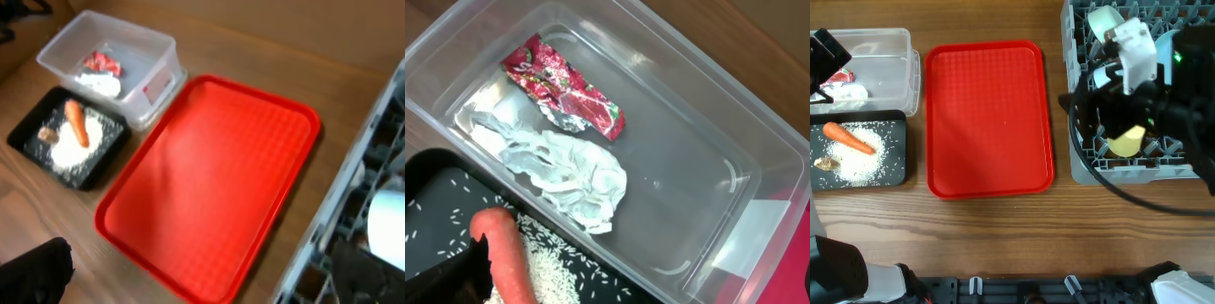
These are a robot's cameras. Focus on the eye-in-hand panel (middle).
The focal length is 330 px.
- Would the red-and-white wrapper located at column 562, row 92 remain out ahead of the end effector after it moves 0.18 metres forward? True or false?
- true
- Is the gripper to the left of the red-and-white wrapper located at column 562, row 92 in the image? True or false?
- false
